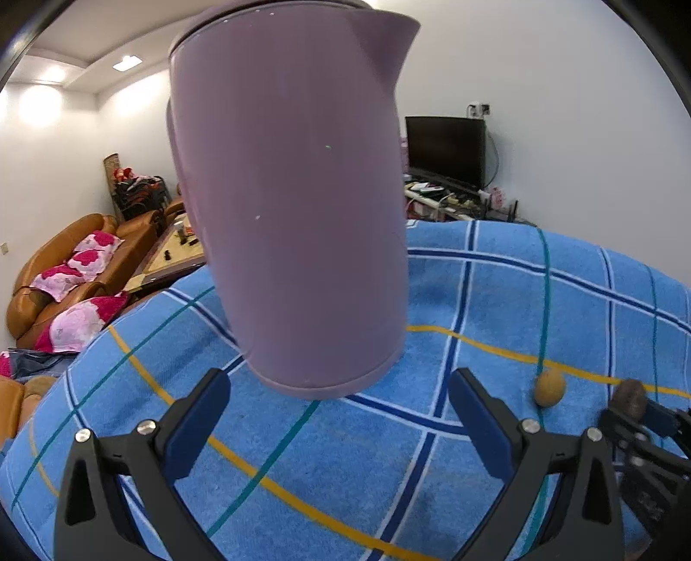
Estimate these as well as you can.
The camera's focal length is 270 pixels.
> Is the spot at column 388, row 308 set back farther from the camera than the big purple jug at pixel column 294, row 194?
yes
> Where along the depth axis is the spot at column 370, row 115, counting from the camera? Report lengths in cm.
9.2
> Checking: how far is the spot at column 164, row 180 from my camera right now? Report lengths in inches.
117.1
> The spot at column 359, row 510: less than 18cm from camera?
yes
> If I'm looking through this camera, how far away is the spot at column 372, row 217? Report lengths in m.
0.119
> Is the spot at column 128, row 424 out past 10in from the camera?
no
